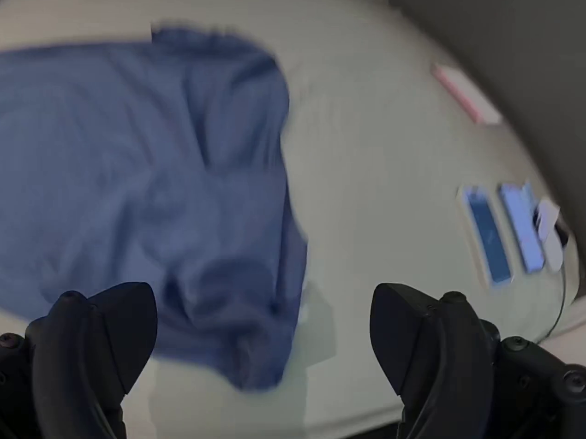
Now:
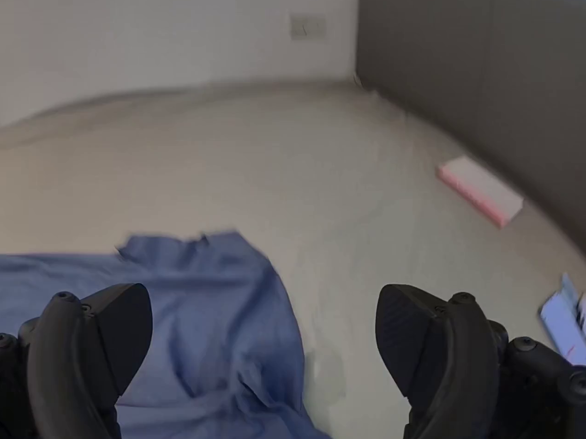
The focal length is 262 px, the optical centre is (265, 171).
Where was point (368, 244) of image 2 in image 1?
[358, 81]
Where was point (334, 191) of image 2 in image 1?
[339, 47]
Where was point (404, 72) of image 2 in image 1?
[429, 0]
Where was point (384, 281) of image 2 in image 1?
[365, 104]
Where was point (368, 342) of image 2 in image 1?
[343, 131]
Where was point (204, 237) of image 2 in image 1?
[227, 34]
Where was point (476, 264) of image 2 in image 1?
[448, 133]
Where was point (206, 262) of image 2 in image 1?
[225, 45]
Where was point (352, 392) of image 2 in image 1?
[323, 158]
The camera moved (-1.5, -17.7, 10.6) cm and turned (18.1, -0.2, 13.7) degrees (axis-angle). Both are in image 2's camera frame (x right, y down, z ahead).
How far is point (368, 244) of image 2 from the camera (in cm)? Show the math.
In image 1: (358, 81)
Lens distortion: too large to triangulate
Depth by eye ≈ 39.2 cm
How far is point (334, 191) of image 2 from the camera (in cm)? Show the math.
In image 1: (339, 47)
Lens distortion: too large to triangulate
Depth by eye ≈ 50.8 cm
